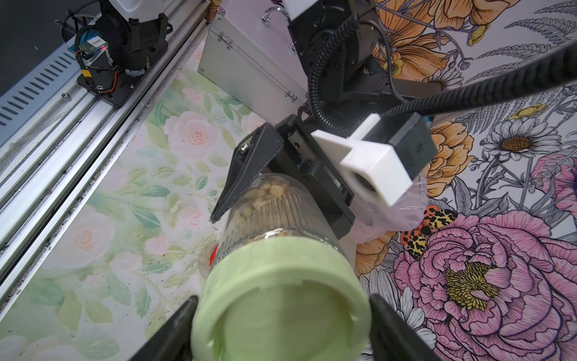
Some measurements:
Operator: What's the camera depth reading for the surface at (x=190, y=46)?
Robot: 50.8 centimeters
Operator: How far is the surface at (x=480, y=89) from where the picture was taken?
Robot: 8.9 centimeters
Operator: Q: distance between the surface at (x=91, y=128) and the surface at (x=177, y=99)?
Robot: 16.8 centimeters
